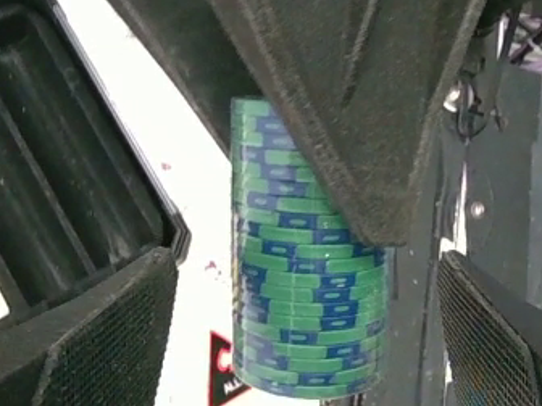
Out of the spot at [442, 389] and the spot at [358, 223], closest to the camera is the spot at [358, 223].
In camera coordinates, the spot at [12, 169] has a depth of 43.2 centimetres.
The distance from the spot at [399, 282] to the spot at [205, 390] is 16.0 centimetres.
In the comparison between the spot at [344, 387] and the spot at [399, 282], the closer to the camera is the spot at [344, 387].
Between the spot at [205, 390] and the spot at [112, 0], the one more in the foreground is the spot at [112, 0].
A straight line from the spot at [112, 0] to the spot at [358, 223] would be 7.5 centimetres long.
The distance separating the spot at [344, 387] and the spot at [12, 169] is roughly 34.7 centimetres.
